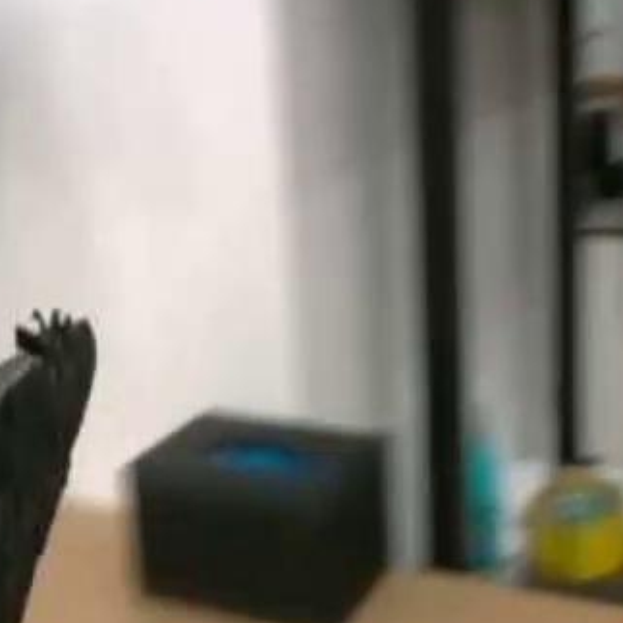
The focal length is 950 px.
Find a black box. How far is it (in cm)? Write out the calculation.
Location: (259, 515)
Endpoints: (134, 505), (387, 539)
Size in the image = √((387 − 134)² + (539 − 505)²) = 255 px
True size ≈ 21.5 cm
Depth = focal length × true size / size in the image = 950 × 21.5 / 255 = 80.1 cm
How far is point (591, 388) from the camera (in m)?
1.929
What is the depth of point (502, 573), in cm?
109.8
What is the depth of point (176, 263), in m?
0.904
